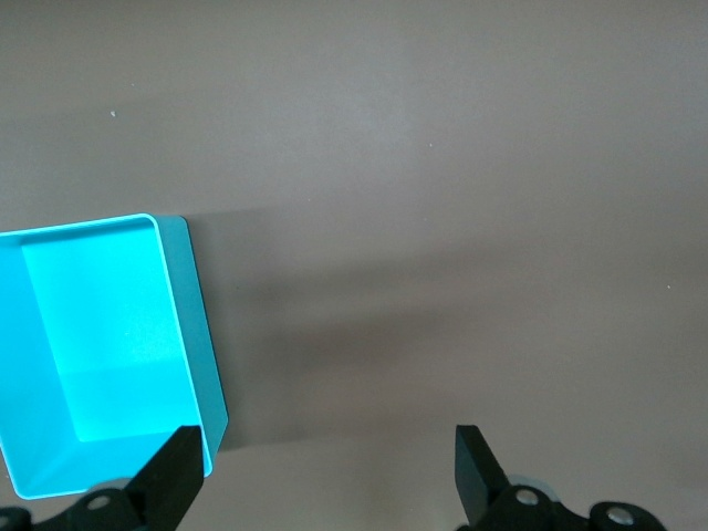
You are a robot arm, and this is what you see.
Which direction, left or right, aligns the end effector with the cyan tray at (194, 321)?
In the photo, the cyan tray at (194, 321) is found to the left of the gripper.
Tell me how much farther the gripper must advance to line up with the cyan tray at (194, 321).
Ignoring sideways offset, the cyan tray at (194, 321) is ahead of the fingertips along the gripper's axis by 35.7cm.
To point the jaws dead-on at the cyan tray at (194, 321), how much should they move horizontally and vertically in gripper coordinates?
Aligning the claw with the cyan tray at (194, 321) in gripper coordinates takes 19.0cm left and 3.2cm down.
